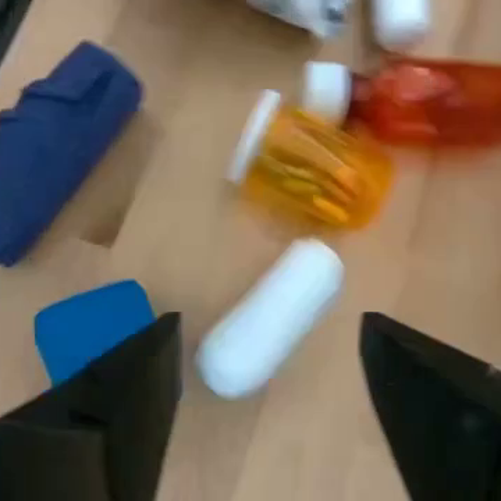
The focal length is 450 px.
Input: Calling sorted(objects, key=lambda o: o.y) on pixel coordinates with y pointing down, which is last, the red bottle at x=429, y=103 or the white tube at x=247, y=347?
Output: the white tube
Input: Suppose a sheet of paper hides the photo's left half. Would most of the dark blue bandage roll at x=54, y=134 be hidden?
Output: yes
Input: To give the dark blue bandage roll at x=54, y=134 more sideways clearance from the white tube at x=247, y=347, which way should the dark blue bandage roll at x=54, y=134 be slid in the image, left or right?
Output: left
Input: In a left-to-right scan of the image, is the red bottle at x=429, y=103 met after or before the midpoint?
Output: after
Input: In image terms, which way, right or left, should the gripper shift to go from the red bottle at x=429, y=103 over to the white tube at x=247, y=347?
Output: left
